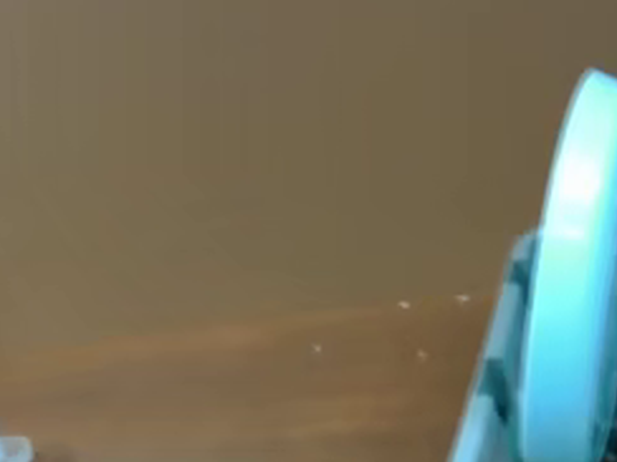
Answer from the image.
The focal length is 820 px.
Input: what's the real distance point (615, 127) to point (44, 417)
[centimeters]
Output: 54.3 cm.
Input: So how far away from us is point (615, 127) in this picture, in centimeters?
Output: 30.8 cm.
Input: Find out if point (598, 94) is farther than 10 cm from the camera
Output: Yep.
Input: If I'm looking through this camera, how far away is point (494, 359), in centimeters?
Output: 35.7 cm.
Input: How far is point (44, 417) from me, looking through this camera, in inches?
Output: 26.9 in.
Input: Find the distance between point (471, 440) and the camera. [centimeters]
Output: 31.0 cm.
